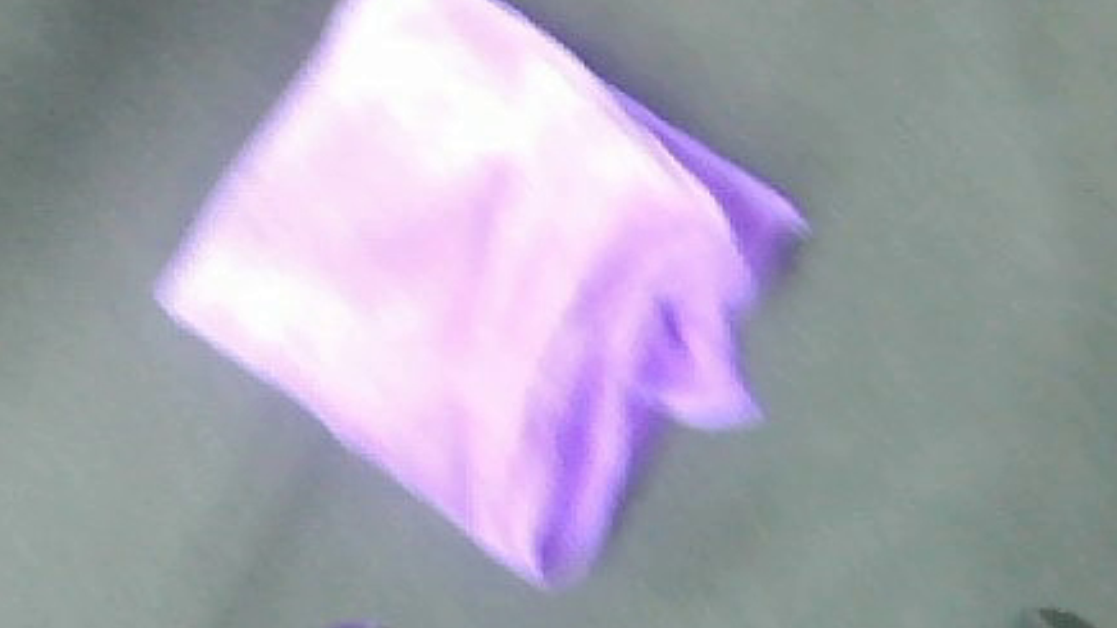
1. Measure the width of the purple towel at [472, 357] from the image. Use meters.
Approximately 0.182 meters
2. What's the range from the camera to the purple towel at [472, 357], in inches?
Approximately 16.0 inches
